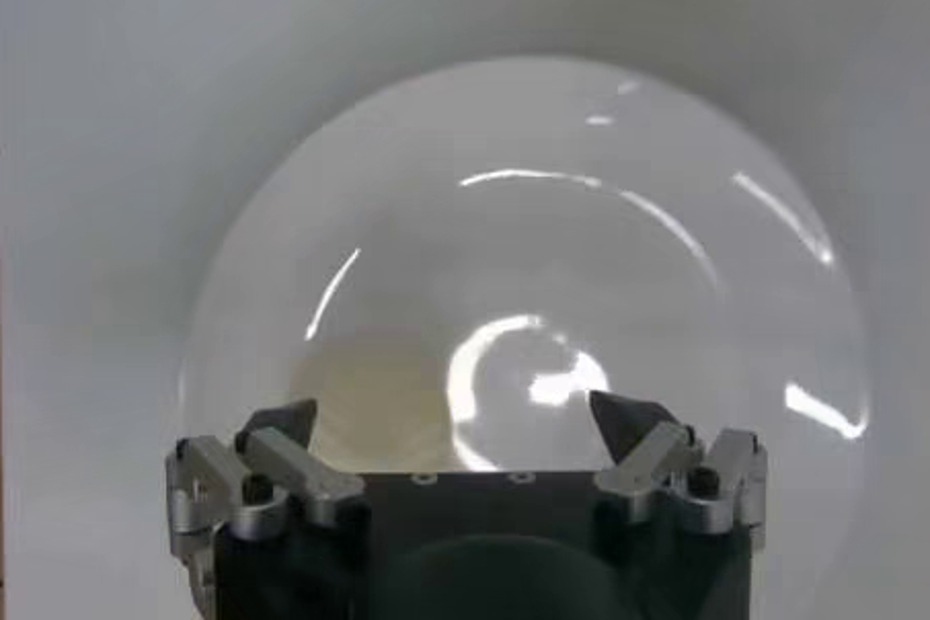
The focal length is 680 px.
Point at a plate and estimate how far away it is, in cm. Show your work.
Location: (532, 239)
Endpoints: (251, 201), (867, 398)
Size in pixels = √((867 − 251)² + (398 − 201)²) = 647 px
Physical size ≈ 30.0 cm
Depth = focal length × physical size ÷ size in pixels = 680 × 30.0 ÷ 647 = 31.5 cm
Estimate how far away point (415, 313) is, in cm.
31.4
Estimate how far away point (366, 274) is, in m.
0.31
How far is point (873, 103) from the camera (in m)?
0.33
